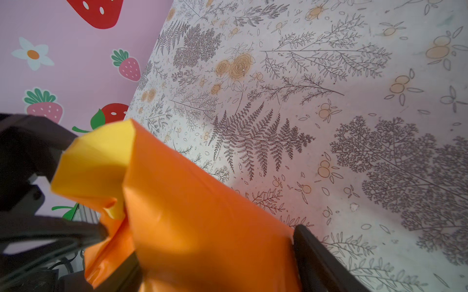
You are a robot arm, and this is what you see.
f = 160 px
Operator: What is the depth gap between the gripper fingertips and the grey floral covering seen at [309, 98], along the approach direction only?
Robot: 13.6 cm
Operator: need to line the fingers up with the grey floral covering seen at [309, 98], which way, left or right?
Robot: Right
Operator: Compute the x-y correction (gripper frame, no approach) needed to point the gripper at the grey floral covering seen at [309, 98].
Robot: Right: 9.3 cm, then up: 4.4 cm
